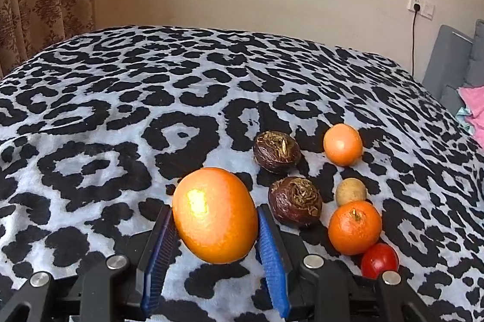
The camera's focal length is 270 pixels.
which way does the small tan fruit at <350, 190> need to move to get to the orange fruit at <213, 210>? left or right?
left
To bring the orange fruit at <213, 210> to the brown fruit at <295, 200>, should the robot move it toward the left or the right side of the image?
right
quick depth q: does the brown fruit at <295, 200> need to go farther from the cam or closer to the cam to get to the orange fruit at <213, 210>?
closer
Is the width of the orange fruit at <213, 210> smaller than 2 centimeters? (yes/no)
no
Does moving the small tan fruit at <350, 190> to where the orange fruit at <213, 210> is mean moving it farther from the camera or closer to the camera?
closer
